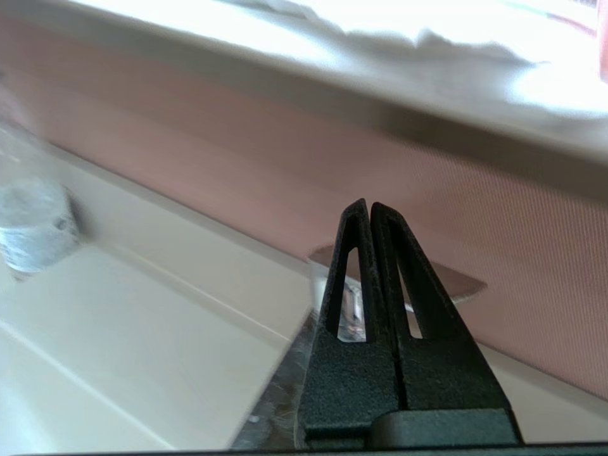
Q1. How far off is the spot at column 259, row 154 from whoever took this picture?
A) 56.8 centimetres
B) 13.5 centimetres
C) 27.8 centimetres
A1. C

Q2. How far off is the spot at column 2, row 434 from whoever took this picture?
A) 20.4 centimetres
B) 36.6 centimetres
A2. B

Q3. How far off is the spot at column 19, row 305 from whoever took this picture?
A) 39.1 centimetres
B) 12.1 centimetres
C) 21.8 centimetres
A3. A

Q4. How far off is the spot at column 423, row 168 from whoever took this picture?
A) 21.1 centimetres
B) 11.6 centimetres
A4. A

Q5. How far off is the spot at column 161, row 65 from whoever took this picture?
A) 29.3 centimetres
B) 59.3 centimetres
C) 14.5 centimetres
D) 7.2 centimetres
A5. A

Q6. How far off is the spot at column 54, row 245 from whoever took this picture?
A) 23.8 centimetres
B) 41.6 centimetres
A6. B

